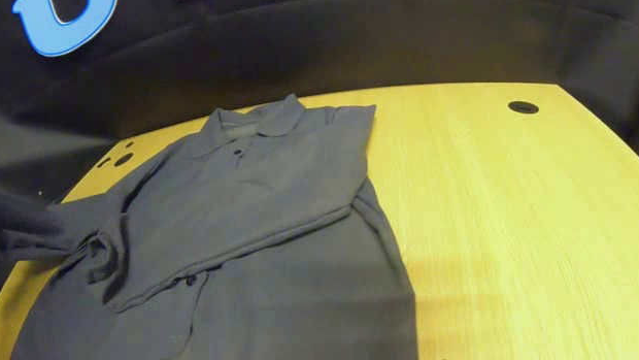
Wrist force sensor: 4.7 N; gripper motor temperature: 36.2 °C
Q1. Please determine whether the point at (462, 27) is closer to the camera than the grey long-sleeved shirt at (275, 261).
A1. no

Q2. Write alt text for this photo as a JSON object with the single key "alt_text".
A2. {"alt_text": "A dark grey collared shirt lying with a sleeve across its front on a light wooden table, with a black backdrop behind."}

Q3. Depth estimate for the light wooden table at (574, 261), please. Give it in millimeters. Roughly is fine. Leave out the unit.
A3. 224

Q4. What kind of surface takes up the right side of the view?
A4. A light wooden tabletop

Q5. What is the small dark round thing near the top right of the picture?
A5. A round black table inset

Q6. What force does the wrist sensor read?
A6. 4.7 N

